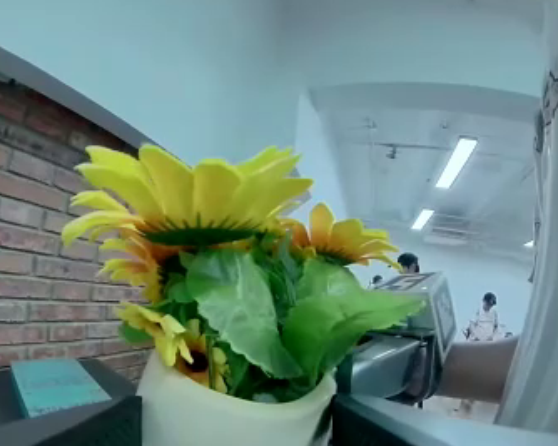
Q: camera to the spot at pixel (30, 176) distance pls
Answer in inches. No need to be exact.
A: About 17 in
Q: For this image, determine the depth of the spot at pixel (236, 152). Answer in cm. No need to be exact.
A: About 107 cm
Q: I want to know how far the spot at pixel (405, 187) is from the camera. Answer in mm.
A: About 4005 mm
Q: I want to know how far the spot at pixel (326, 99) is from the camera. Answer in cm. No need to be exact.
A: About 137 cm
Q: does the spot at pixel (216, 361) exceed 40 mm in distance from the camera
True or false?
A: True
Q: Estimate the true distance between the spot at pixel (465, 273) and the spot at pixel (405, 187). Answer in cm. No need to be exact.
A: About 236 cm
